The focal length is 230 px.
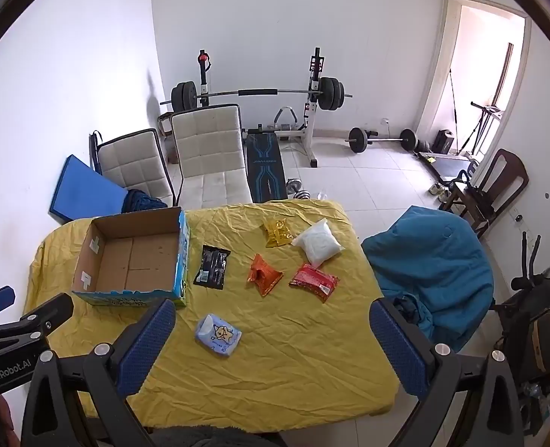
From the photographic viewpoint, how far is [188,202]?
3.851 ft

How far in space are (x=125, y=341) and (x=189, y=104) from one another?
1945 millimetres

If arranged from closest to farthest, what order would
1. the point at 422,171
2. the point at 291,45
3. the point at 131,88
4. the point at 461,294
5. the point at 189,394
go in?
1. the point at 189,394
2. the point at 461,294
3. the point at 131,88
4. the point at 291,45
5. the point at 422,171

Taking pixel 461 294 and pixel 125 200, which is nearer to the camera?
pixel 461 294

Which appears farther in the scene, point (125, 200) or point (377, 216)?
point (377, 216)

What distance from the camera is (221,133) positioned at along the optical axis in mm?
1192

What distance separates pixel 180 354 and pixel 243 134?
1.976m

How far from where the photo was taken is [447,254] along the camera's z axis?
59.4 cm

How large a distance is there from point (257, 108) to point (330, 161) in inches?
34.76

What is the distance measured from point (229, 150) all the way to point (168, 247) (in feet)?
2.636

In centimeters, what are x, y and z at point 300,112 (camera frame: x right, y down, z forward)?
(26.2, -112.0, 214.9)

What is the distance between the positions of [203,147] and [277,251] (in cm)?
87.2

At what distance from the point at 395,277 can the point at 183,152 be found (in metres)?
1.205

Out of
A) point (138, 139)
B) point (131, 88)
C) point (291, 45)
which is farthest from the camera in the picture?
point (291, 45)

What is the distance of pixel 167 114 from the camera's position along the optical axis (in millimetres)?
1796

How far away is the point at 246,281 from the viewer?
58.7 cm

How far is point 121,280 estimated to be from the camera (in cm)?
55.1

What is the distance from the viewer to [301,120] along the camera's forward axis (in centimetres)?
220.2

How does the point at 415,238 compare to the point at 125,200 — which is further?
the point at 125,200

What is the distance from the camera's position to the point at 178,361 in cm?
43.9

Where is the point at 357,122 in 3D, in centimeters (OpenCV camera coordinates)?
(93.8, -115.2, 235.7)

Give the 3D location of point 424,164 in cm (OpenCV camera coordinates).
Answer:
(177.5, -71.9, 228.6)

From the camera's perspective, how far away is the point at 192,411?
0.368 metres
